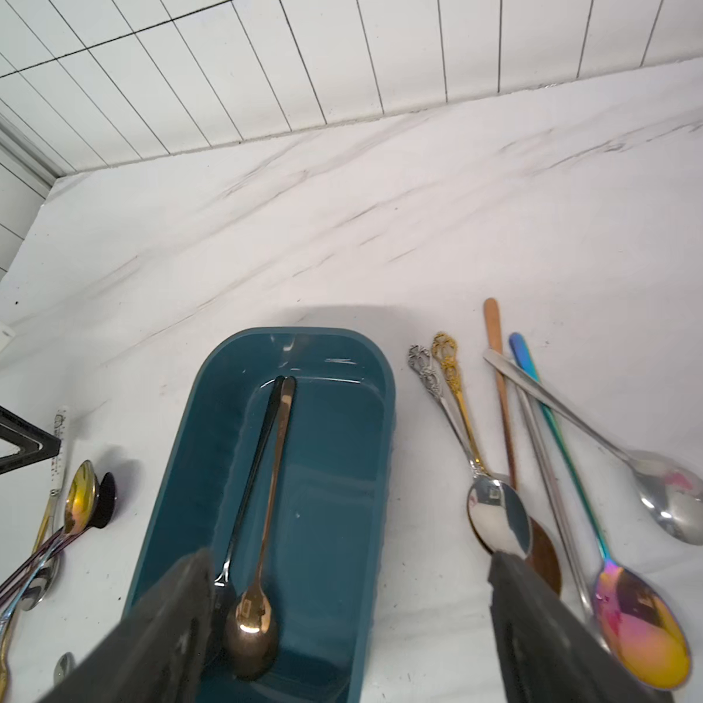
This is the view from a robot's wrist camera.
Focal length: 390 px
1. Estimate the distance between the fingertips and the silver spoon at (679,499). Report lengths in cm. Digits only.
25.3
